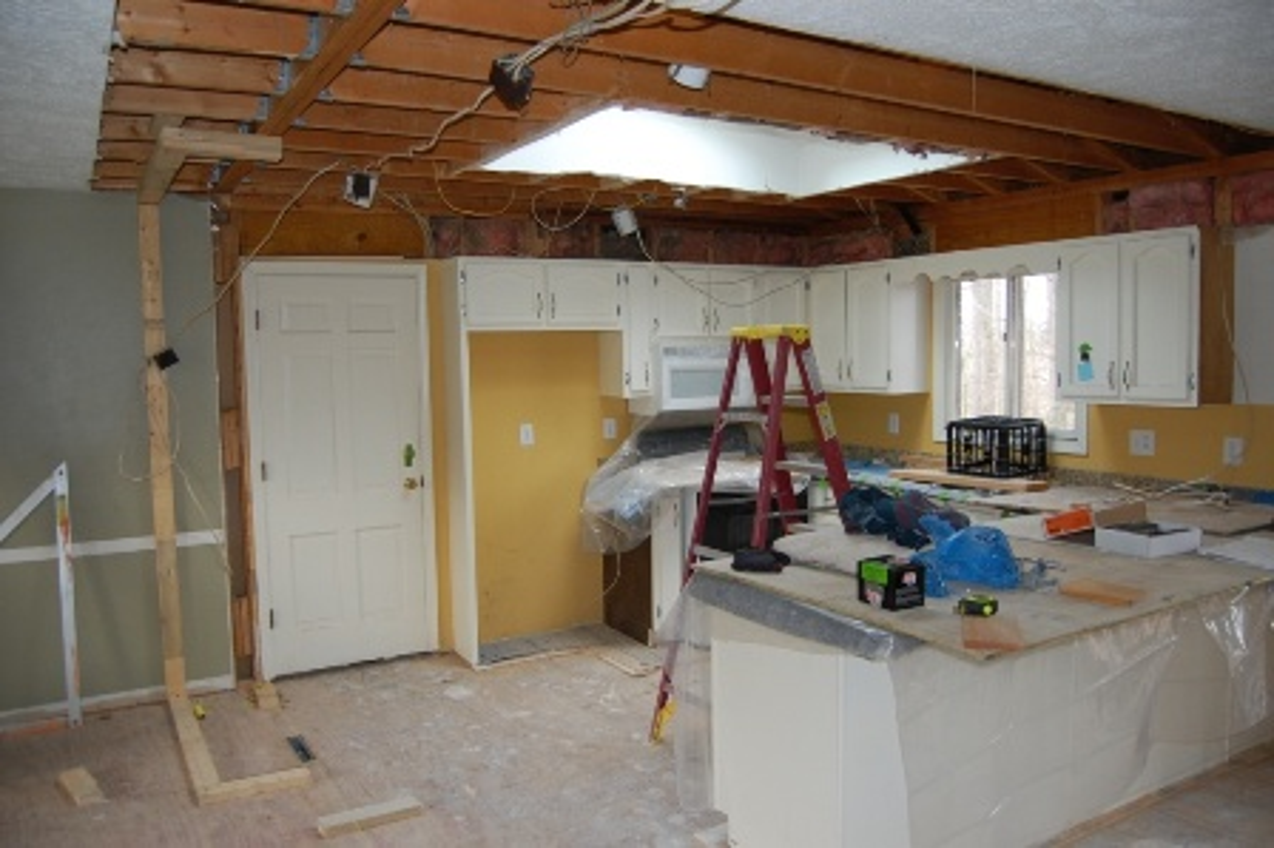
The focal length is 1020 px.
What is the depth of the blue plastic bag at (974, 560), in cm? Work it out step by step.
Edges: (914, 557), (1016, 557)
True span ≈ 27.7 cm
Span in the image = 1016 − 914 = 102 px
Depth = focal length × true span ÷ span in the image = 1020 × 27.7 ÷ 102 = 277.0 cm
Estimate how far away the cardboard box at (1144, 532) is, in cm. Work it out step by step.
Edges: (1093, 521), (1202, 534)
True span ≈ 34.2 cm
Span in the image = √((1202 − 1093)² + (534 − 521)²) = 110 px
Depth = focal length × true span ÷ span in the image = 1020 × 34.2 ÷ 110 = 317.1 cm
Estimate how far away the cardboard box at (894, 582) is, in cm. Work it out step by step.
Edges: (856, 582), (925, 582)
True span ≈ 17.0 cm
Span in the image = 925 − 856 = 69 px
Depth = focal length × true span ÷ span in the image = 1020 × 17.0 ÷ 69 = 251.3 cm
